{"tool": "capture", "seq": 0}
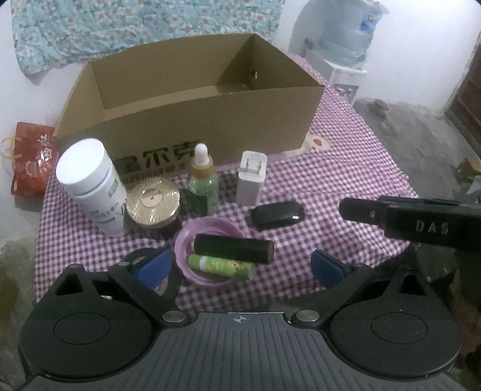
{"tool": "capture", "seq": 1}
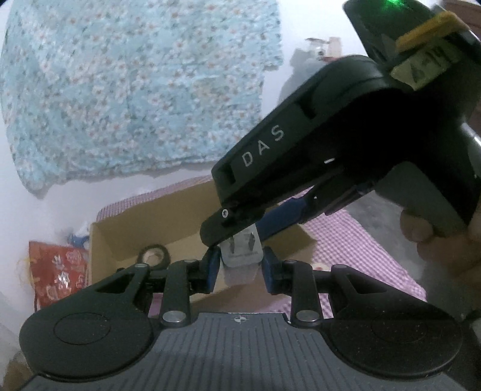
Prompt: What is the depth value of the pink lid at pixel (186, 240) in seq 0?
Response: about 21.0 centimetres

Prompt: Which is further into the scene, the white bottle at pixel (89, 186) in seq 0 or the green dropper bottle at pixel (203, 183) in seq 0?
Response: the green dropper bottle

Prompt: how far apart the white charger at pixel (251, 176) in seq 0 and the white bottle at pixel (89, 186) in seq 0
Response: about 15.0 centimetres

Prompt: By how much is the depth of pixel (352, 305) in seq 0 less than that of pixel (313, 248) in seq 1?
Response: 20.4 centimetres

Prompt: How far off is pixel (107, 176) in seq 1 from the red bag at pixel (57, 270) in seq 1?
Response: about 49.4 centimetres

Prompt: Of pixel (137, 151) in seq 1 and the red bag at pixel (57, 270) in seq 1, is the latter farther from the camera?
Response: no

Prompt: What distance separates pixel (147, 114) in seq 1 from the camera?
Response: about 82.4 centimetres

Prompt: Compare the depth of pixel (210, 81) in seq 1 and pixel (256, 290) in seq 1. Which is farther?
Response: pixel (210, 81) in seq 1

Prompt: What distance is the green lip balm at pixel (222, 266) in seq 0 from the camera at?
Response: about 18.8 centimetres

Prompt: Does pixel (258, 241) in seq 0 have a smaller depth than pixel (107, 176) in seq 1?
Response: yes

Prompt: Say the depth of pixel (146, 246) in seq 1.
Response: about 40.2 centimetres

